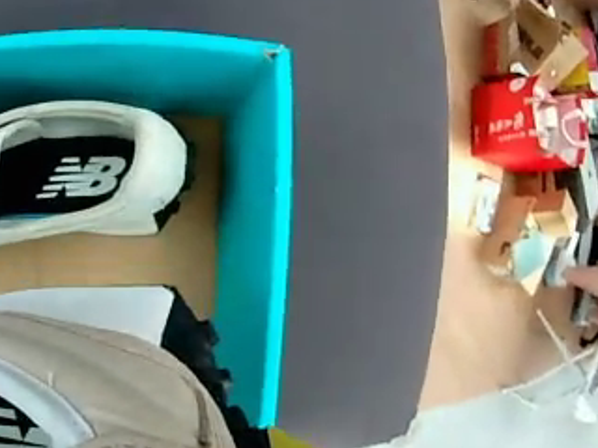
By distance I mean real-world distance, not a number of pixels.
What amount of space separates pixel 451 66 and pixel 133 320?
1510 millimetres

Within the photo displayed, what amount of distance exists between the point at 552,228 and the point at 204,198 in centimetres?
142.6

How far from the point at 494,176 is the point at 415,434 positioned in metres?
1.061

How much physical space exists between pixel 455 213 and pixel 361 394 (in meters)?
1.121

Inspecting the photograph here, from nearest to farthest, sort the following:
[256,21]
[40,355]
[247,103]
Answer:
1. [40,355]
2. [247,103]
3. [256,21]

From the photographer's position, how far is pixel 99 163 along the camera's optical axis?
0.773 feet

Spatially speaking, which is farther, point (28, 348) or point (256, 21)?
point (256, 21)

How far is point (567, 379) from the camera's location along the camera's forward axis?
5.899ft

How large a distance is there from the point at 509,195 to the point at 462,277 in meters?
0.405

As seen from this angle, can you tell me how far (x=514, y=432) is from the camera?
1681 mm

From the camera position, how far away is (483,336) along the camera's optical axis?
4.867 ft

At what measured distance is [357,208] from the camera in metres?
0.361

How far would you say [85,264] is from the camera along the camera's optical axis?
0.271 meters

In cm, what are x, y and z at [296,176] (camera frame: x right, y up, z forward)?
(-0.2, 4.1, 33.7)

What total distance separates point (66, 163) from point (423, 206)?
322 mm

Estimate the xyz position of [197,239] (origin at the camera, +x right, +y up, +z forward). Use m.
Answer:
(-0.080, -0.012, 0.304)

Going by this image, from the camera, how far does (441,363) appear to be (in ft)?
4.610

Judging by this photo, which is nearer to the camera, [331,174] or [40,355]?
[40,355]

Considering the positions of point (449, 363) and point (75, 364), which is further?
point (449, 363)

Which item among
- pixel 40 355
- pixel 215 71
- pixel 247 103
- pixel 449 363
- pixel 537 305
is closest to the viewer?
pixel 40 355

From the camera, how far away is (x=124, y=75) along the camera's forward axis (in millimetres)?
199

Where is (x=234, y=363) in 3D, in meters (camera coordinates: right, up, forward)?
(-0.040, -0.090, 0.241)

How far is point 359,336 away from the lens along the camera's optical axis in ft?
1.217
